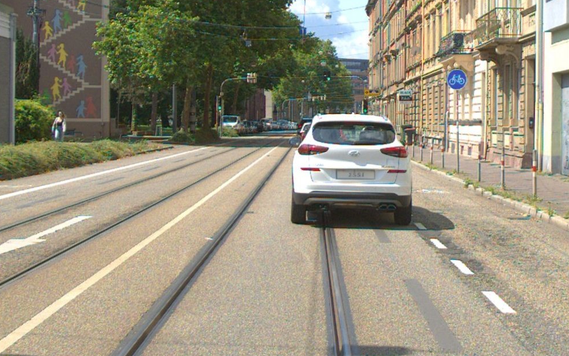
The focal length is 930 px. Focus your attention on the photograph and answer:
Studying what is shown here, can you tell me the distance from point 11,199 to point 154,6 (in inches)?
1585

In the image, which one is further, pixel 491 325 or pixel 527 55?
pixel 527 55

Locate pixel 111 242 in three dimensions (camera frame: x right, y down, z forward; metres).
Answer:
(-2.14, 0.76, 11.75)

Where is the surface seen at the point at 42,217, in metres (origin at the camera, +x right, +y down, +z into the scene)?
(-3.80, 0.58, 14.92)

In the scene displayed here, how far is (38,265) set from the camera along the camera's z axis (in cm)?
993

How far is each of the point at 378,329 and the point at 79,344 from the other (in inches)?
85.4

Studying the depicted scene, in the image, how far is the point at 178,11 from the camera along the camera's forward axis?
54791 millimetres

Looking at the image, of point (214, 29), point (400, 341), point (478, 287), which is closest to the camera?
point (400, 341)

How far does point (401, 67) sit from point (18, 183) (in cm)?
5120

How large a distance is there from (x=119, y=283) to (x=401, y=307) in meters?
2.74

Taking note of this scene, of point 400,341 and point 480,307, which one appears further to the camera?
point 480,307

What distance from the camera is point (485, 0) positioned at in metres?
36.0

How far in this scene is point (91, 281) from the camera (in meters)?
8.90

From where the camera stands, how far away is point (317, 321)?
726 cm

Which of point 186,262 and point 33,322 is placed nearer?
point 33,322

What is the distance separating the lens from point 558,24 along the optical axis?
2473 cm

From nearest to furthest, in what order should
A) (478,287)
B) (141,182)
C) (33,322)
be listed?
(33,322)
(478,287)
(141,182)

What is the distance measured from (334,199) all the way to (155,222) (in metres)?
2.74

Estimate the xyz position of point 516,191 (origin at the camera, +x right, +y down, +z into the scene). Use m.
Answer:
(4.97, 0.28, 19.70)

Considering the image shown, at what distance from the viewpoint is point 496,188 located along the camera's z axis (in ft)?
67.8

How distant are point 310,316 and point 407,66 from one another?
198 feet

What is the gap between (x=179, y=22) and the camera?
53.7 meters

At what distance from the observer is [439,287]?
28.9 feet
